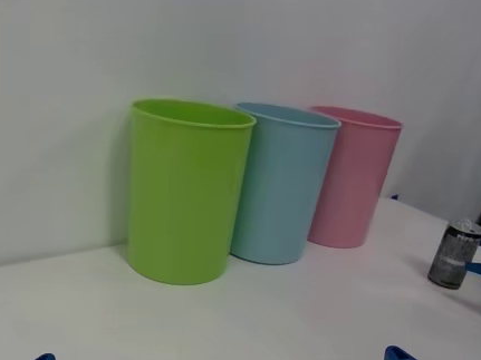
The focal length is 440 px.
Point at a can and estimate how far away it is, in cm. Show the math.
Location: (452, 254)
Endpoints: (440, 285), (470, 220)
Span in the image = √((470 - 440)² + (285 - 220)²) = 72 px
True span ≈ 10.8 cm
Depth = focal length × true span / span in the image = 440 × 10.8 / 72 = 66.0 cm
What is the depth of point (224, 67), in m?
0.626
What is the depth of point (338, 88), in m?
0.777
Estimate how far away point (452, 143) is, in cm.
112.0
